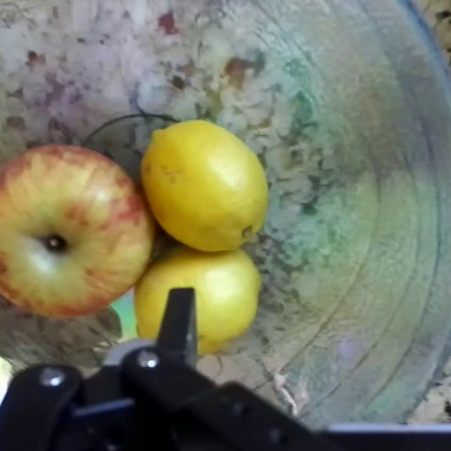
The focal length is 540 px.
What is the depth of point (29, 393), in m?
0.102
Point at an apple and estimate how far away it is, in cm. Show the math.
Position in the image: (62, 219)
Edge pixels: (15, 157), (106, 305)
Apparent size = √((106 − 15)² + (305 − 157)²) = 174 px
Actual size ≈ 7.6 cm
Distance = focal length × actual size ÷ apparent size = 540 × 7.6 ÷ 174 = 23.6 cm
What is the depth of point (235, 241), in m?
0.254
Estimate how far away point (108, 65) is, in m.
0.275
